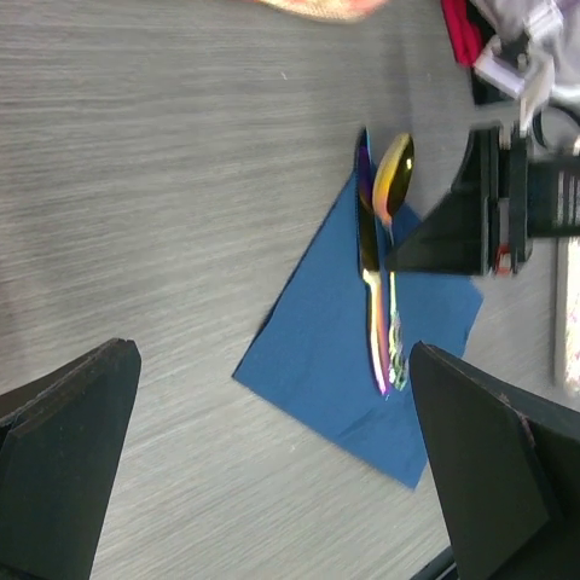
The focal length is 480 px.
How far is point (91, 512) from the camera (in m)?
0.11
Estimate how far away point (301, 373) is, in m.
0.35
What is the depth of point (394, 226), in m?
0.39
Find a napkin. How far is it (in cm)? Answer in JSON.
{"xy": [305, 363], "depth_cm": 34.8}
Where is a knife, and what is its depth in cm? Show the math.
Position in the image: (370, 268)
Opposite edges: (358, 138), (381, 395)
Size in pixels = √((381 − 358)² + (395 − 138)²) = 258 px
Physical size ≈ 20.5 cm
Depth = focal length × physical size ÷ size in pixels = 480 × 20.5 ÷ 258 = 38.1 cm
